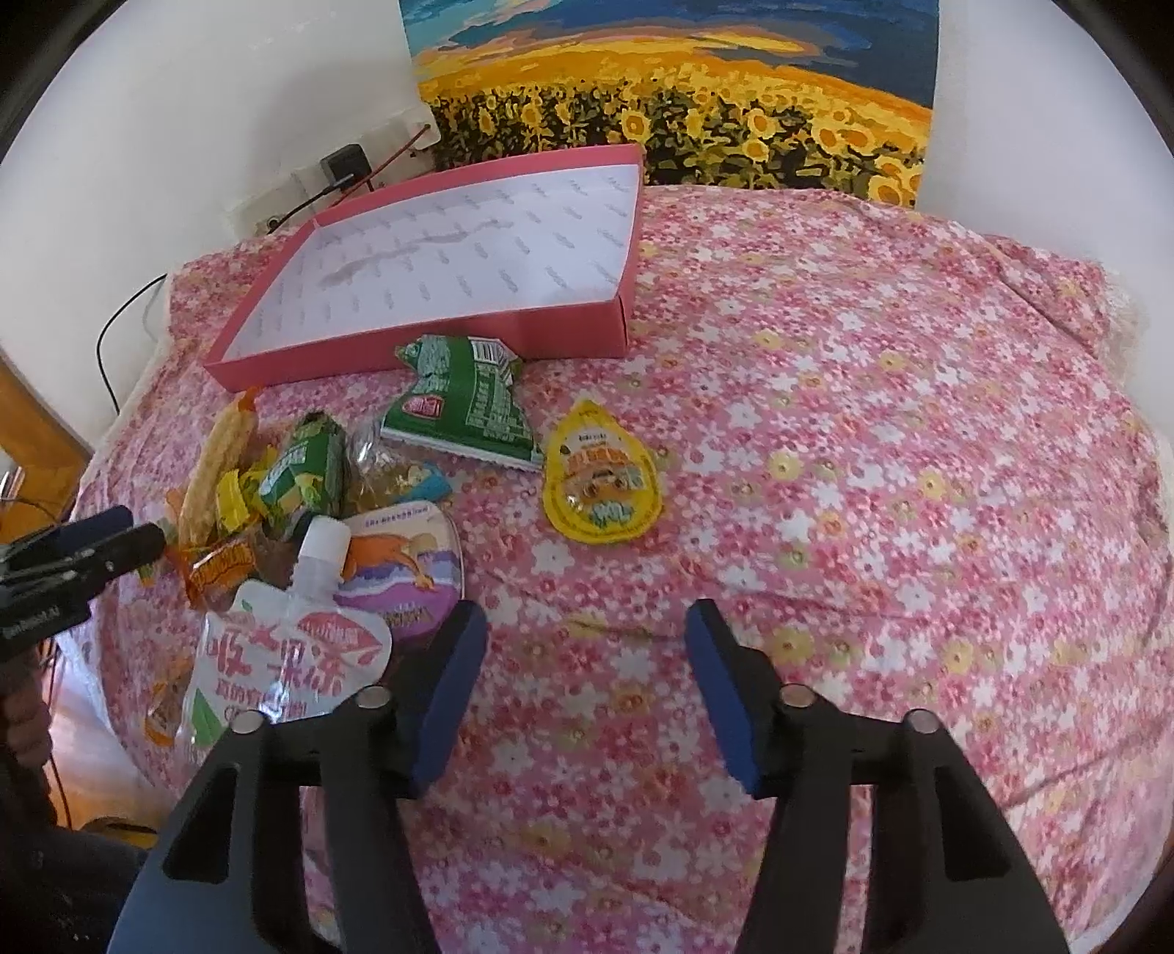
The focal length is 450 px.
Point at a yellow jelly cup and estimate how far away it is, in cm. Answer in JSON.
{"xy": [598, 481], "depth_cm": 14.0}
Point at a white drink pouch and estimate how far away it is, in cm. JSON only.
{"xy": [286, 660], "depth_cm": 9.7}
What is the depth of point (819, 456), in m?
0.148
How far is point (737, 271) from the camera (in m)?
0.209
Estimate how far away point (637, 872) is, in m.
0.088
